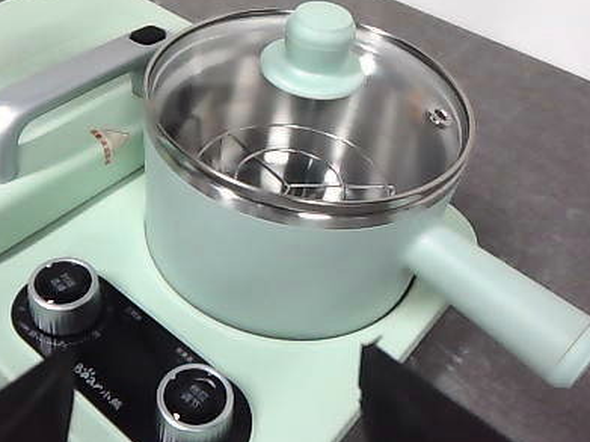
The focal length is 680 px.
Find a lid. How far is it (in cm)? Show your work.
Pixel: (305, 83)
Edge pixels: (150, 114), (471, 114)
Apparent span = 471 - 150 = 321 px
True span ≈ 15.3 cm
Depth = focal length * true span / apparent span = 680 * 15.3 / 321 = 32.4 cm
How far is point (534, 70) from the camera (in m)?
0.651
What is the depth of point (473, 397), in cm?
38.4
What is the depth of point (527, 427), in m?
0.373
